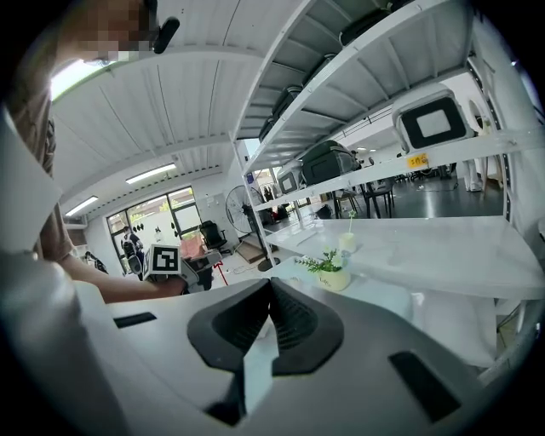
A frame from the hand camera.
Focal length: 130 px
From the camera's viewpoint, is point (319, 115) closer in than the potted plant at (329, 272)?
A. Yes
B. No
B

